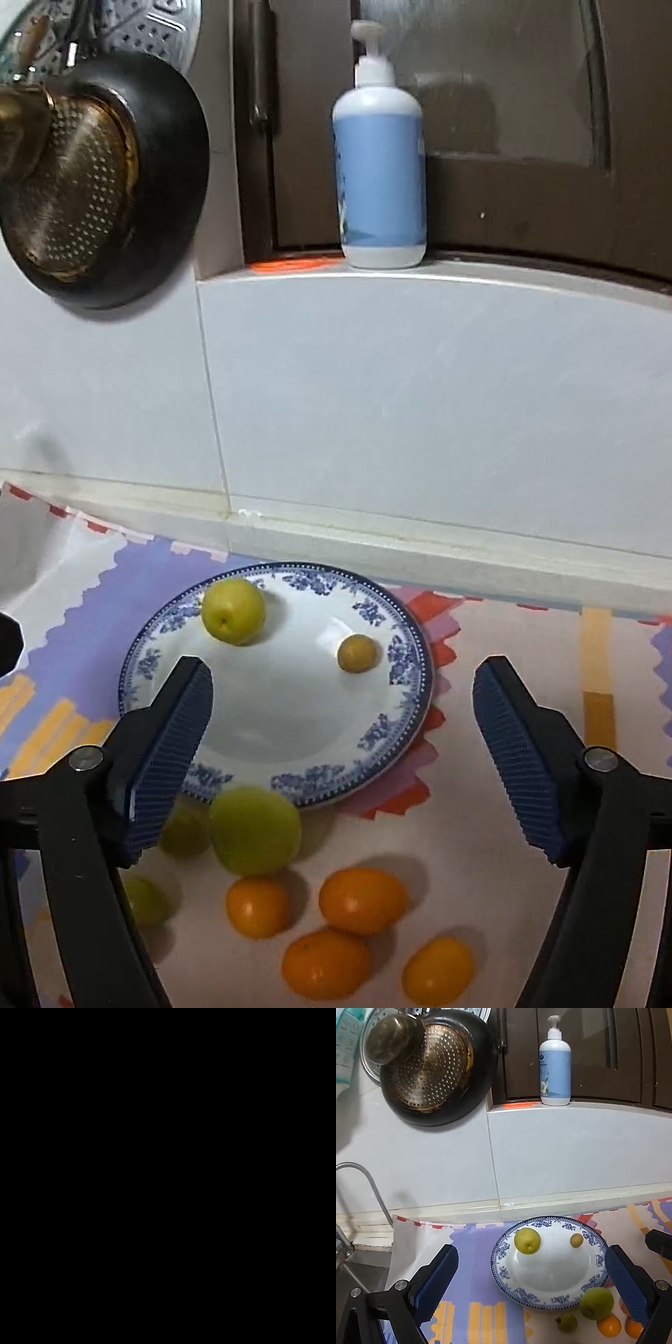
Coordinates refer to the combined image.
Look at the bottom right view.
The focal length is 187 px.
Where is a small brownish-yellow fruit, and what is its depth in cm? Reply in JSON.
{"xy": [575, 1240], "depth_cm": 34.6}
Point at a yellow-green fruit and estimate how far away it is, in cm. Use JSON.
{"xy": [527, 1240], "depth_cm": 32.6}
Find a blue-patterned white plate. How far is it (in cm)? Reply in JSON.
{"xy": [503, 1270], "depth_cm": 30.5}
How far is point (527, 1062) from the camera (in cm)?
31.6
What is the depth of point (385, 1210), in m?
0.28
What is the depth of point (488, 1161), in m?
0.36
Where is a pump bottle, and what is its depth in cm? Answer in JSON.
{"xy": [554, 1067], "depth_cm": 27.7}
